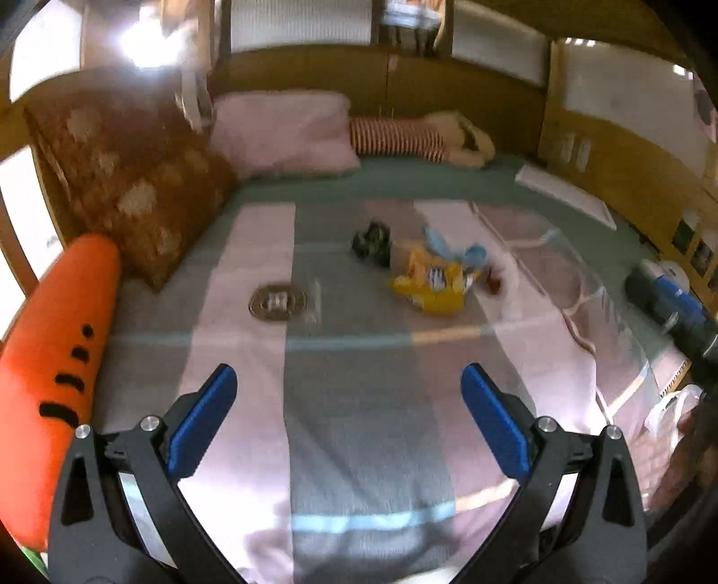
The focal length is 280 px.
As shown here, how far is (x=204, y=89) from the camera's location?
789mm

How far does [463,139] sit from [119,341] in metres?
1.24

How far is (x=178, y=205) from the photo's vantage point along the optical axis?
41.3 centimetres

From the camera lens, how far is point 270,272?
1.384 feet

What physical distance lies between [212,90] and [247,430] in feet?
4.63

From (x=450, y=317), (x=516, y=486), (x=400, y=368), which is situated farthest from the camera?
(x=450, y=317)

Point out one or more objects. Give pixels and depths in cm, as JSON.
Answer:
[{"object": "pink pillow", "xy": [283, 135], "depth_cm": 73.7}, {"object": "yellow snack bag", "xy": [429, 281], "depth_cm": 35.6}, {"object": "blue wrapper", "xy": [475, 256], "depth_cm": 37.4}, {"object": "brown patterned cushion", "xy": [135, 180], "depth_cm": 34.6}, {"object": "striped plush toy", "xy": [418, 135], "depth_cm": 93.1}, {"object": "checked blanket", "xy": [350, 427], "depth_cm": 24.5}]

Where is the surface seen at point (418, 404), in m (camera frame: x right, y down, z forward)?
(0.073, 0.119, 0.264)

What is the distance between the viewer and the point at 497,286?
14.84 inches

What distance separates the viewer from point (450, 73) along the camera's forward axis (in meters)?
1.01

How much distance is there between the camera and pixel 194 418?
72mm

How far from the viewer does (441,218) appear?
0.57 m

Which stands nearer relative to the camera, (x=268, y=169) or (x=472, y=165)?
(x=268, y=169)

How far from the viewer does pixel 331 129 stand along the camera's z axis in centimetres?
81.0

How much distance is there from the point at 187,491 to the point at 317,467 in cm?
13.2

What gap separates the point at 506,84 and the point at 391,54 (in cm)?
68.9

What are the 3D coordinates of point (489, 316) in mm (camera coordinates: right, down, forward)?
(203, 38, 358)

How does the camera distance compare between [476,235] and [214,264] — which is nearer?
[214,264]
